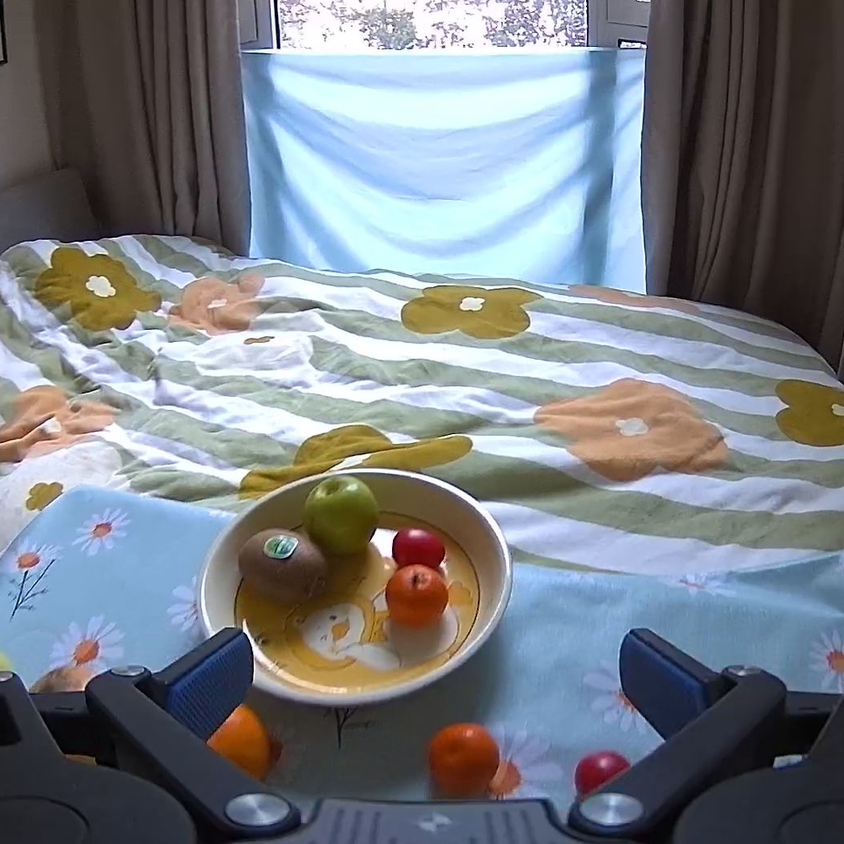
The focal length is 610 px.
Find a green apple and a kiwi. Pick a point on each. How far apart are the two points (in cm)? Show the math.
Green apple: at (340, 515), depth ≈ 39.5 cm
Kiwi: at (282, 562), depth ≈ 36.8 cm
Gap in the image plane ≈ 4.4 cm
Depth gap = 39.5 − 36.8 = 2.7 cm
Total distance = √(gap in the image plane² + depth gap²) = √(4.4² + 2.7²) = 5.2 cm
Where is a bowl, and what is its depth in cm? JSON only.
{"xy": [331, 650], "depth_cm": 35.8}
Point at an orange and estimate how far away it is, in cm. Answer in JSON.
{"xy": [462, 752], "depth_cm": 27.9}
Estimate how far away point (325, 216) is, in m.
1.59
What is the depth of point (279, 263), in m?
1.38
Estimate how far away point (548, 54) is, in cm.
119.3
